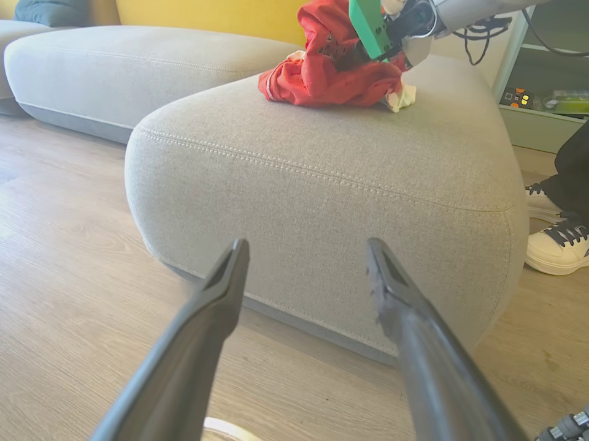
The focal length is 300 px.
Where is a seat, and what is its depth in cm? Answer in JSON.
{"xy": [323, 183], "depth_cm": 33.1}
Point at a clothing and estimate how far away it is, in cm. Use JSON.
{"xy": [323, 82], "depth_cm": 37.8}
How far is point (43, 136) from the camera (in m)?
1.136
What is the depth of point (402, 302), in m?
0.078
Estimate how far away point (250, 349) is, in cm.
51.2
